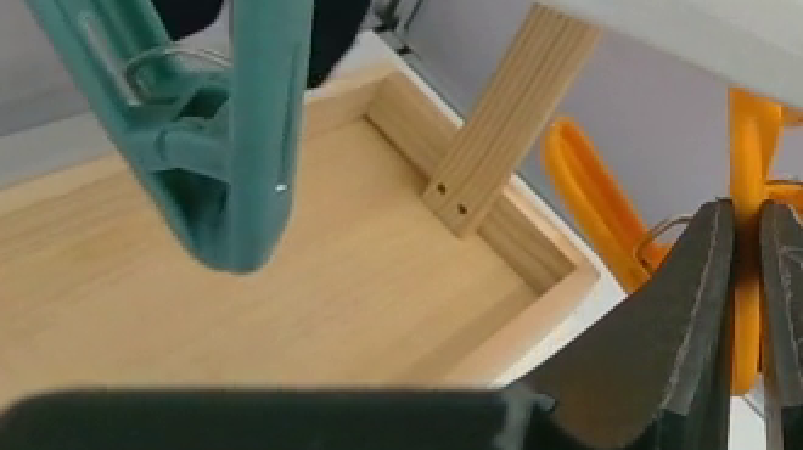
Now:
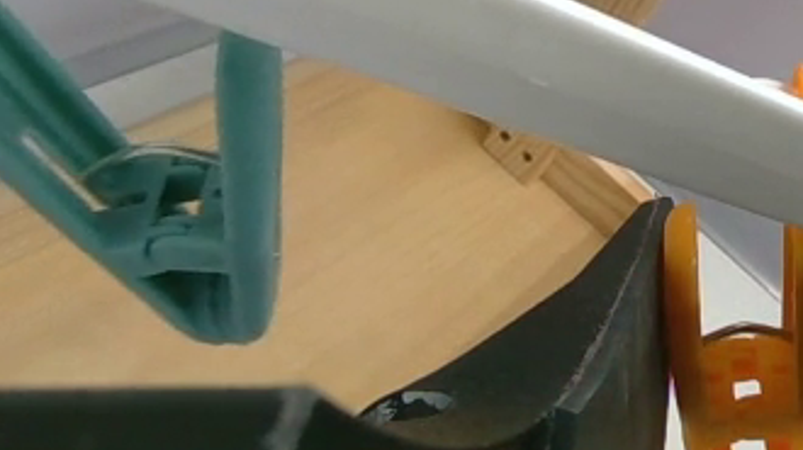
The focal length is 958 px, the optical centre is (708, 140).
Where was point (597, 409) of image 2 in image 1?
on the gripper
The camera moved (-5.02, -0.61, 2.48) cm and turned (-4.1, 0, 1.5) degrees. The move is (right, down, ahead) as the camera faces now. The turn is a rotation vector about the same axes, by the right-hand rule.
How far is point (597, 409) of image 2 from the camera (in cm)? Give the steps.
Same point in image 1: it moves with the camera, so can't triangulate
Depth ≈ 7.6 cm
